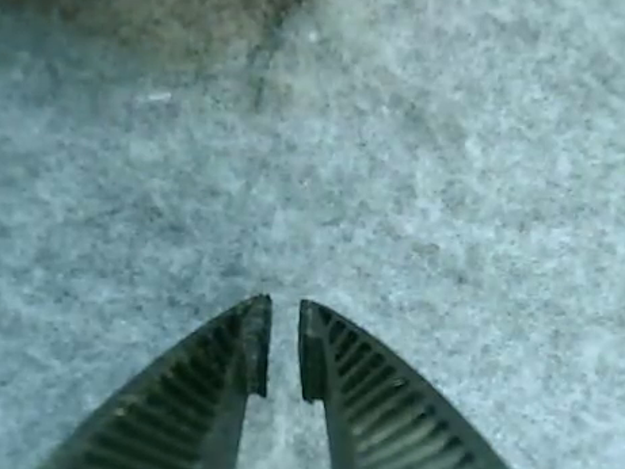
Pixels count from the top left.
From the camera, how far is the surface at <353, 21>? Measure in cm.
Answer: The surface at <353, 21> sits about 13.2 cm away.
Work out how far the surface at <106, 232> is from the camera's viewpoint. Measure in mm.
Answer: Depth: 126 mm.
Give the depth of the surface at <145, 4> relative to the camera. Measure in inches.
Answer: It's roughly 5.1 in from the lens.
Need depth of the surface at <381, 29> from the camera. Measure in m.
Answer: Roughly 0.132 m.
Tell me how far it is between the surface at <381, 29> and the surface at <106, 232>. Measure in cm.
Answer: My estimate is 7.3 cm.
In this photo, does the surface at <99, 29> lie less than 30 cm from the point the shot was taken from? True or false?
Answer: true
